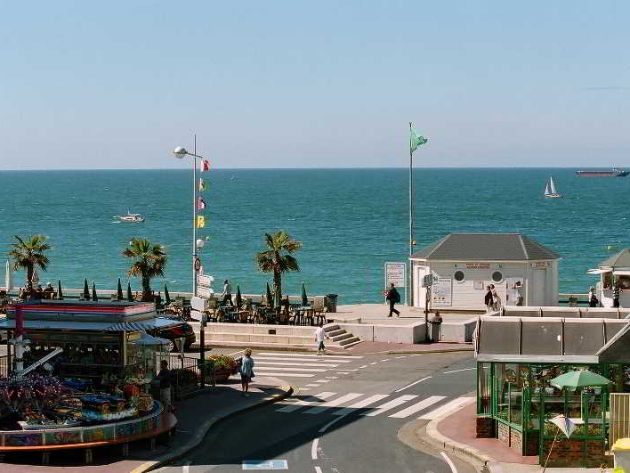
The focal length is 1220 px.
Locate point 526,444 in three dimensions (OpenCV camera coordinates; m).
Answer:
(4.72, 4.65, 27.29)

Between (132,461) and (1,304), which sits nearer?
(132,461)

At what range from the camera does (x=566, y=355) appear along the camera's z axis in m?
29.1

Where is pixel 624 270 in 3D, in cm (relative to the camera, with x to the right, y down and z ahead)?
(1334, 146, 5270)

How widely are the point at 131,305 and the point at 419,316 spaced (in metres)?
20.7

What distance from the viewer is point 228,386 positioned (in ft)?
122

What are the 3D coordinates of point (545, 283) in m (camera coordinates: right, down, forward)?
(10.09, 2.06, 53.39)

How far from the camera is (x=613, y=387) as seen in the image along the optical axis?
28.2 m

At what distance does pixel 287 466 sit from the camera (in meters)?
26.4

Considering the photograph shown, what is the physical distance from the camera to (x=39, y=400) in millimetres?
27368

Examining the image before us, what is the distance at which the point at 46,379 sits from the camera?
91.8 ft

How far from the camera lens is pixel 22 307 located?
32761 millimetres

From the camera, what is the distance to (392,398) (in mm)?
35559

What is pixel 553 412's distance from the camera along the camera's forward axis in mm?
27602

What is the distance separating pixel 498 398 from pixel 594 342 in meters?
2.71

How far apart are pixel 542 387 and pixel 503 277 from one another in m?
25.0

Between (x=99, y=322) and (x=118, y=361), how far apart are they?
1152mm

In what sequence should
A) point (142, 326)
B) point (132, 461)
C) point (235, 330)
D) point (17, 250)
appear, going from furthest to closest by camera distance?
1. point (17, 250)
2. point (235, 330)
3. point (142, 326)
4. point (132, 461)

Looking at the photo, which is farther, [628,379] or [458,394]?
[458,394]

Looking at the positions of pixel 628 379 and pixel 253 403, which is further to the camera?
pixel 253 403

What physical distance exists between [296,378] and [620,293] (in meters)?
19.3

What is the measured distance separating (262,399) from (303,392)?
2.18 meters

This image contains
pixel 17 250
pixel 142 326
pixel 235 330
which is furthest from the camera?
pixel 17 250
